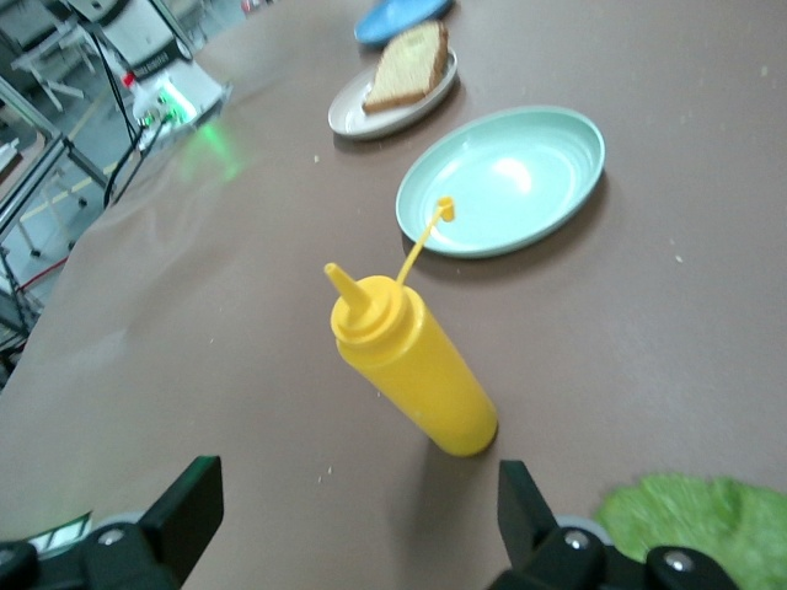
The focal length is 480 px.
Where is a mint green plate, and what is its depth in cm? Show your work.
Location: (518, 169)
Edge pixels: (403, 231), (600, 133)
Apparent span = sqrt((600 - 403)^2 + (231 - 133)^2) = 220 px
True span ≈ 19.6 cm
Depth = focal length * true span / apparent span = 480 * 19.6 / 220 = 42.8 cm
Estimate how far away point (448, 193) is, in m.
0.491
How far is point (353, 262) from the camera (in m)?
0.498
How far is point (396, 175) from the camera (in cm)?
56.8
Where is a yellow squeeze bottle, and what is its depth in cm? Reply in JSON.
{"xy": [389, 334], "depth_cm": 21.4}
